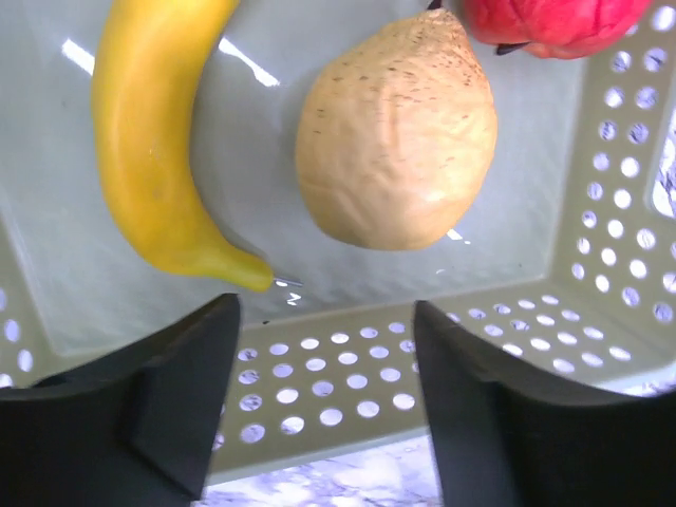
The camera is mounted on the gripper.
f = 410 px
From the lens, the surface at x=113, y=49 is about 13.1 centimetres away.
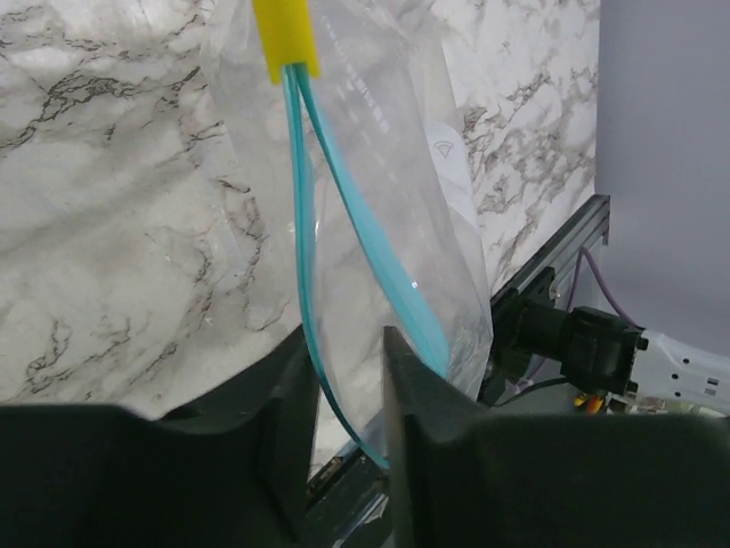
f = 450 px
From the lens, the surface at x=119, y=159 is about 21.2 centimetres away.
